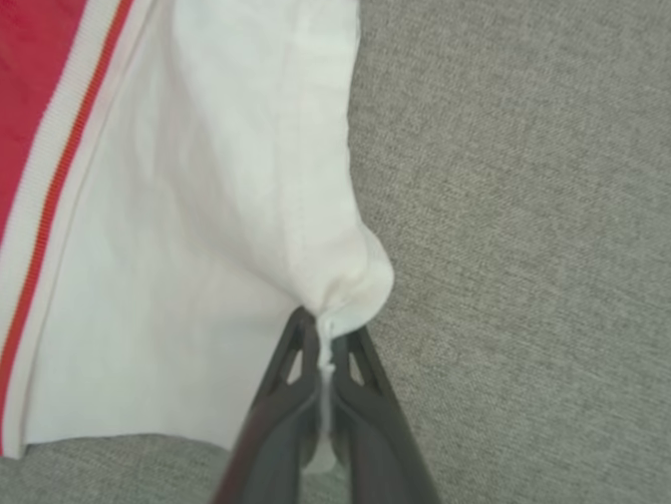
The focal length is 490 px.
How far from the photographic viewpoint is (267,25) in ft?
0.438

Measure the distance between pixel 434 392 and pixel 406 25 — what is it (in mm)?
108

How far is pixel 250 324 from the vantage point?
4.82 inches

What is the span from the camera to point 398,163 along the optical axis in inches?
5.66

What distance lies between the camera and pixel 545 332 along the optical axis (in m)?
0.139

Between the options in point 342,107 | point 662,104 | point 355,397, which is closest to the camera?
point 355,397

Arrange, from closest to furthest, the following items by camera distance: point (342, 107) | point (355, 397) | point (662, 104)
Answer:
point (355, 397), point (342, 107), point (662, 104)

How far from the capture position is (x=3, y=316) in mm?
132

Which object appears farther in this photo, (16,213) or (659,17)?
(659,17)

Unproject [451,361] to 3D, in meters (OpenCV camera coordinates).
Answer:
(0.032, 0.031, 0.137)

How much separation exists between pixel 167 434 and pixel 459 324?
0.088m

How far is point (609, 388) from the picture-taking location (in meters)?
0.138

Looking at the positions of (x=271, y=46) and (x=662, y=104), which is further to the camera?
(x=662, y=104)

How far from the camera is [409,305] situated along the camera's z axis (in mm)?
138

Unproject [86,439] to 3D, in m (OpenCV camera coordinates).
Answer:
(-0.071, 0.054, 0.133)

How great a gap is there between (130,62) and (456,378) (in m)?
0.128

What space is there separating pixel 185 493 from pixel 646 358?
0.135m

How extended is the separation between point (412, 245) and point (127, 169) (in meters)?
0.084

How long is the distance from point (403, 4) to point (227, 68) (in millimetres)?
61

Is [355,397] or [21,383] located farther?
[21,383]

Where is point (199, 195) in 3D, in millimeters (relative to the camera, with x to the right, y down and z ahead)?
(-35, -14, 124)

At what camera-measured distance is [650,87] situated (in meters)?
0.152

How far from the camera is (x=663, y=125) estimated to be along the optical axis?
15.0 centimetres
